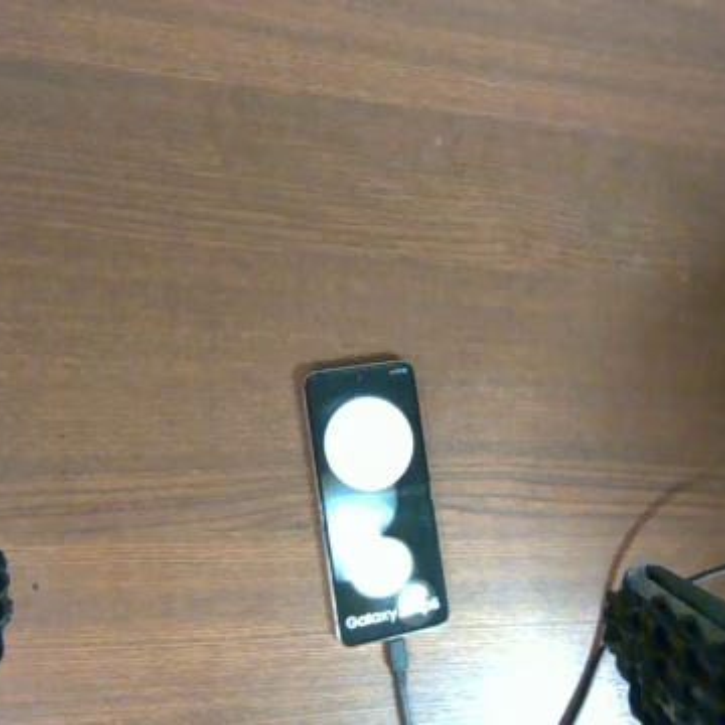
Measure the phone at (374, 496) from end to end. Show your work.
True span ~ 16.6 cm
Endpoints: (356, 364), (394, 635)
Apparent span = sqrt((394 - 356)**2 + (635 - 364)**2) = 274 px
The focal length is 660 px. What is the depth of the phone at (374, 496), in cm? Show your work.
Distance = focal length * true span / apparent span = 660 * 16.6 / 274 = 40.0 cm
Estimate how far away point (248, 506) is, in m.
0.386
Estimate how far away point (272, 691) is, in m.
0.379
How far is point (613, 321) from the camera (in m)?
0.457
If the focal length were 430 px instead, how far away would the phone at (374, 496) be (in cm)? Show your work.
Distance = focal length * true span / apparent span = 430 * 16.6 / 274 = 26.1 cm
